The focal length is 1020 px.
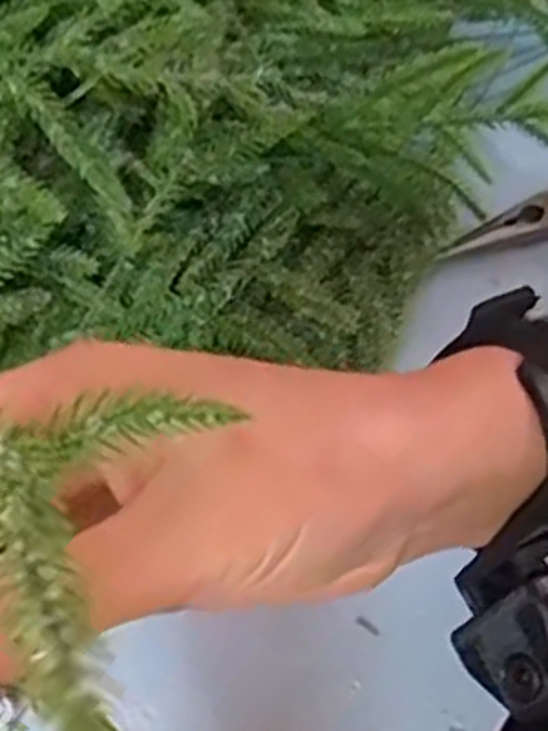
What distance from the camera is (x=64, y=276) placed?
41.0cm

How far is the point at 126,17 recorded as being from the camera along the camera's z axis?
382 millimetres

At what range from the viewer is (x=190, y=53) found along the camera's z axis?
382 millimetres

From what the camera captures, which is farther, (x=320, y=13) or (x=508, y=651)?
(x=320, y=13)

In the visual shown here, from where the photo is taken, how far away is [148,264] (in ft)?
1.38

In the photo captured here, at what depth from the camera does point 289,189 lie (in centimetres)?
43.5

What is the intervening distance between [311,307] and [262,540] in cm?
21.8

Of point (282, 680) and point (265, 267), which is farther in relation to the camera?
point (265, 267)

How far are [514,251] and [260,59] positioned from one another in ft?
0.42

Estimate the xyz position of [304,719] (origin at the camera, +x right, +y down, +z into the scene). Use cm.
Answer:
(1.0, 11.9, 33.7)

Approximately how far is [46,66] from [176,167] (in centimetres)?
5.7

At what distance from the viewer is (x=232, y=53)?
0.41 m

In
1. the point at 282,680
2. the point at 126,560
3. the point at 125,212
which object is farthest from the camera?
the point at 125,212

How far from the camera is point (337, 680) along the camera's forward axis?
343 millimetres

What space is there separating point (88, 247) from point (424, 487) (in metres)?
0.23

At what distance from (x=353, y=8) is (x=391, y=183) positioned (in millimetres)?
71

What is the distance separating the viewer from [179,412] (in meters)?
0.18

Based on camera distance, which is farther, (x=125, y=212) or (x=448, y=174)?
(x=448, y=174)

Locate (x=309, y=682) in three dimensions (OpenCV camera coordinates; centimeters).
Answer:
(1.2, 10.9, 34.4)

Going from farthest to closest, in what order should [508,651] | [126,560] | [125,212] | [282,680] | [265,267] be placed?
[265,267] > [125,212] > [282,680] > [508,651] > [126,560]

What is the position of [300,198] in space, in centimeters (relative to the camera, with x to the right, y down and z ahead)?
(1.1, -6.9, 43.5)

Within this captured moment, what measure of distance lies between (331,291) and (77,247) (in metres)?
0.10

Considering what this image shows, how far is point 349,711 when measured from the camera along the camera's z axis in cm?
33.7
